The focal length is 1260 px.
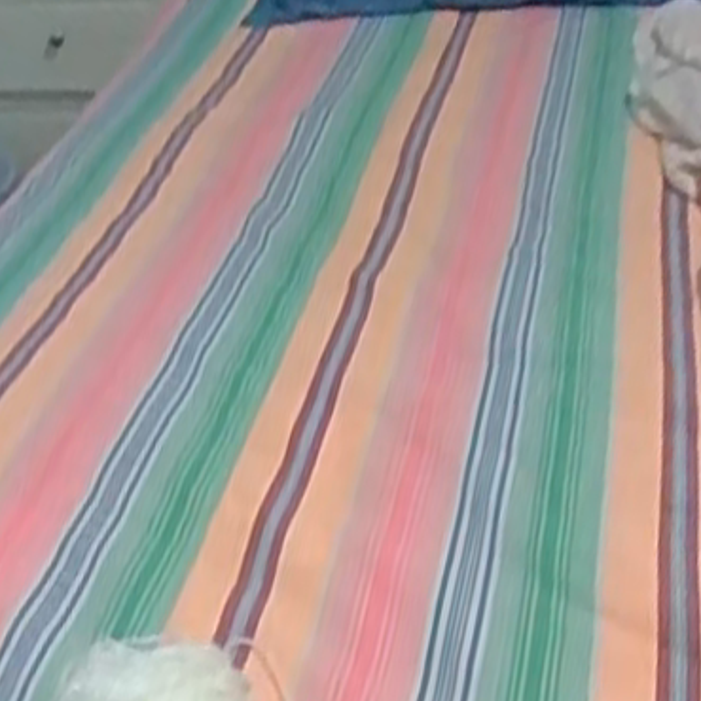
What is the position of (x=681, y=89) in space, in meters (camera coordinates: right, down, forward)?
(0.333, -0.262, 1.255)

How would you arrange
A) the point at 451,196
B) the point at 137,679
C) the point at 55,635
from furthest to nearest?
the point at 451,196
the point at 55,635
the point at 137,679

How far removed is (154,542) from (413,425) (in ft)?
0.700

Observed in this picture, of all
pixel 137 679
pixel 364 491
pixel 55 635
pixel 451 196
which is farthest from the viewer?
pixel 451 196

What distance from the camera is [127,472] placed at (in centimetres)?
85.4

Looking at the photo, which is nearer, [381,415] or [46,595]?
[46,595]

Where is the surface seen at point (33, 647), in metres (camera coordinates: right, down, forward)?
(-0.183, 0.171, 0.733)

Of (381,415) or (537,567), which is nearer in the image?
(537,567)

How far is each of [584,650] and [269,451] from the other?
11.93 inches

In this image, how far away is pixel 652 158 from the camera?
1164 millimetres

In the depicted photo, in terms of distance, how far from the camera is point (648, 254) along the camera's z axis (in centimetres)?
103.3

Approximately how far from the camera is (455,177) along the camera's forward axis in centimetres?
129.3

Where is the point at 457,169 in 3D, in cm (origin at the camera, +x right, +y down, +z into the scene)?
(11.1, -18.8, 130.2)

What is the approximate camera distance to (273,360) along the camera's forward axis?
3.172 feet

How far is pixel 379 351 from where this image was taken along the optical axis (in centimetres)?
95.1

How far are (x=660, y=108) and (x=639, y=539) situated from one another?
646 mm

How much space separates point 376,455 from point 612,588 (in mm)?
214

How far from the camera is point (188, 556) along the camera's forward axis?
2.603ft

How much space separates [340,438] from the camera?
34.31 inches

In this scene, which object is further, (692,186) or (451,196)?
(451,196)

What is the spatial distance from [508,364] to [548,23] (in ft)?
2.550

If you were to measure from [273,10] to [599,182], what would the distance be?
0.514 metres

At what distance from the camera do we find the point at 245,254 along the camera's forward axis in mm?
1037
